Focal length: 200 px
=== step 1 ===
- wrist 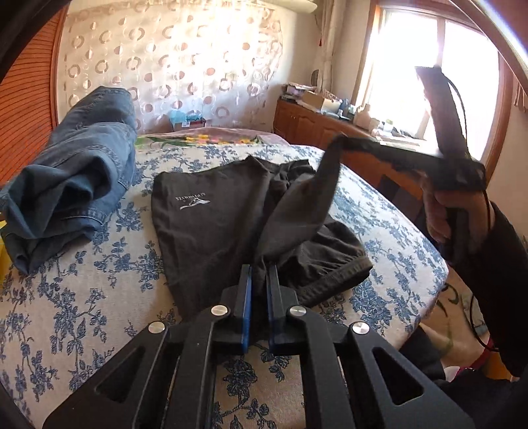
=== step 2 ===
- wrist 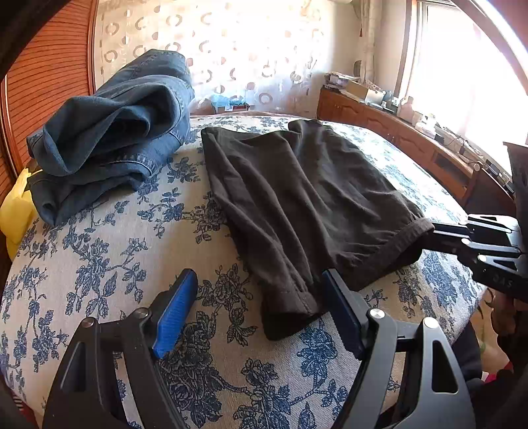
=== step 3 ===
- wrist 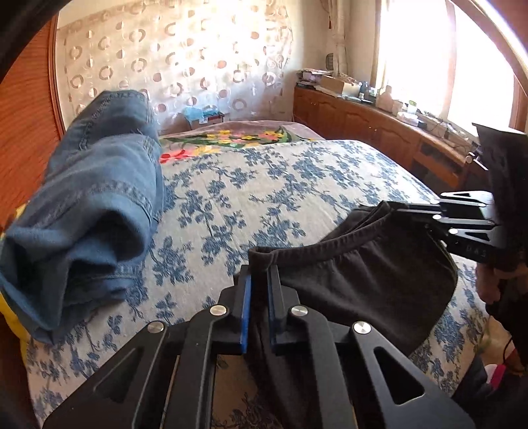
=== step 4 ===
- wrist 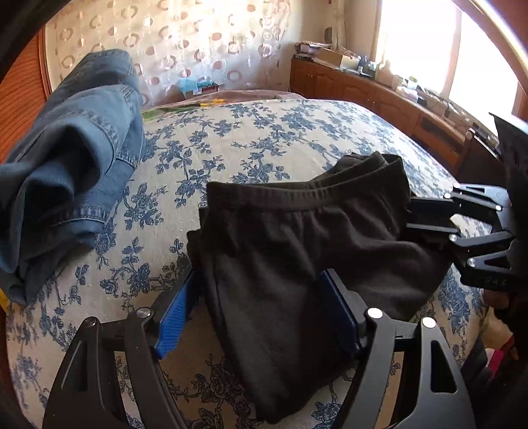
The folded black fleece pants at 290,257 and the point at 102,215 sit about 15 cm from each other.
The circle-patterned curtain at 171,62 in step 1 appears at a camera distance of 136 cm.
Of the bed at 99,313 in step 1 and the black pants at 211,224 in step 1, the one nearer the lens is the bed.
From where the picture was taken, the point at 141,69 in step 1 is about 126 cm away.
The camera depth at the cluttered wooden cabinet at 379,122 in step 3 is 121 cm.
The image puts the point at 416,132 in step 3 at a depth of 97 cm.
